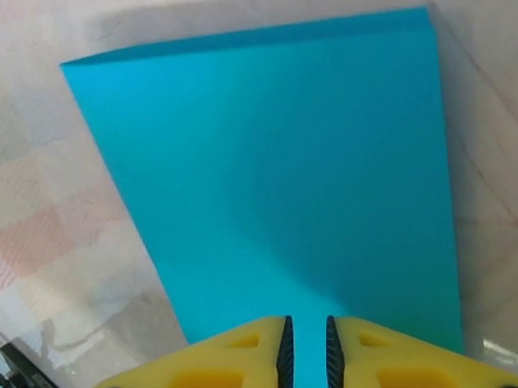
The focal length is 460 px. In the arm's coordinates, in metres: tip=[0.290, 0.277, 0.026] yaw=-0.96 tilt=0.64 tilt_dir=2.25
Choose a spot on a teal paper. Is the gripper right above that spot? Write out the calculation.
Teal paper: pixel (275, 156)
Where the gripper would land: (342, 302)
Offset right in the picture ≈ -0.015 m
Offset up in the picture ≈ 0.034 m
Picture right, in the arm's axes = (cos(yaw), sin(yaw)) = (cos(-0.96), sin(-0.96)) = (0.574, -0.819)
Picture up, in the arm's axes = (-sin(yaw), cos(yaw)) = (0.819, 0.574)
Move = offset right × picture right + offset up × picture up = -0.015 × (0.574, -0.819) + 0.034 × (0.819, 0.574) = (0.019, 0.032) m
Target = tip + move = (0.290, 0.277) + (0.019, 0.032) = (0.309, 0.309) m
Length of the move = √(0.019² + 0.032²) = 0.037 m
Lined up (within 0.02 m)? 0.037 ≥ 0.02, so no
